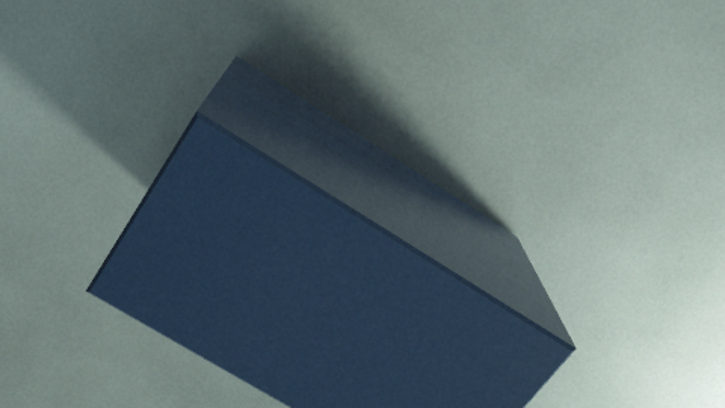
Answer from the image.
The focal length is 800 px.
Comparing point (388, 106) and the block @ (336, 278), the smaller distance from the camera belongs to the block @ (336, 278).
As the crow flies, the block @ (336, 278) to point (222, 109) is 38mm.
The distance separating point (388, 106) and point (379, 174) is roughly 26mm.
